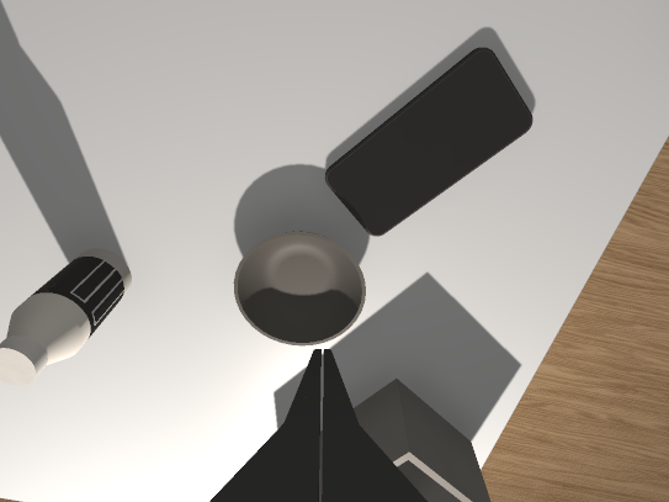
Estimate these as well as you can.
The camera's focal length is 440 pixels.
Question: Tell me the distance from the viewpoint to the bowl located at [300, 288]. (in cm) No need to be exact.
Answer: 38 cm

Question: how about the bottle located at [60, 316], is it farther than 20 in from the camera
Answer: no

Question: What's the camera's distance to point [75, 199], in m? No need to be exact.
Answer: 0.35 m

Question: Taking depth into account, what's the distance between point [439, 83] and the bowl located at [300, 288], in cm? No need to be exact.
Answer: 19 cm

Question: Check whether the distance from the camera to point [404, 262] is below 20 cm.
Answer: no

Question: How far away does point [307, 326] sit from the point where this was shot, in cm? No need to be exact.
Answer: 38 cm

